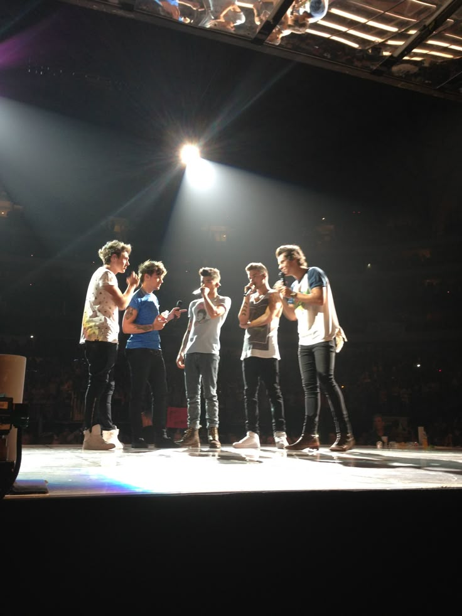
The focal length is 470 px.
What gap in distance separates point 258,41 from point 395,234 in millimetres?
11362

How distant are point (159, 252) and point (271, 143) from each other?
14.9ft

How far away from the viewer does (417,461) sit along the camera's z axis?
278cm

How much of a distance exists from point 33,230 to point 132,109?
535 cm

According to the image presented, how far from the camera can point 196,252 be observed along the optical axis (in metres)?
12.5

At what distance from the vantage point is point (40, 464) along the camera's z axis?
2221 mm

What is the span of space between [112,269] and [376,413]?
7.94 meters

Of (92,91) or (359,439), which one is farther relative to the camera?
(359,439)

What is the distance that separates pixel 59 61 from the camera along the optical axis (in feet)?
18.1

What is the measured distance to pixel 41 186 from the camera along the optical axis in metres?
11.3

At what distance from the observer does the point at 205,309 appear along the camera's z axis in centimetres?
368

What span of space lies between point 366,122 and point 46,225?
308 inches

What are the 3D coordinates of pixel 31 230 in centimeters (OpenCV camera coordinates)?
(-478, -185, 1126)

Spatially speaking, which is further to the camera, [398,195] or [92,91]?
[398,195]

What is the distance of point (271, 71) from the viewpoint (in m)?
5.75

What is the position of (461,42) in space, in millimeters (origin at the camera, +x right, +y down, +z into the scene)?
(1287, -1485, 2627)

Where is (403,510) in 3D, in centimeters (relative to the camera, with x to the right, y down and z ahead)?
(52, 61, 142)

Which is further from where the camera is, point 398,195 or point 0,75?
point 398,195

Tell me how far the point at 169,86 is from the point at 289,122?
2.18 m

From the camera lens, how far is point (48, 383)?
8953 millimetres

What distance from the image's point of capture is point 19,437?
4.01 feet

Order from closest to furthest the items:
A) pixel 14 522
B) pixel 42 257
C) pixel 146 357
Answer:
pixel 14 522, pixel 146 357, pixel 42 257

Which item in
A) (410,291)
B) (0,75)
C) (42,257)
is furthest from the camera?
(410,291)
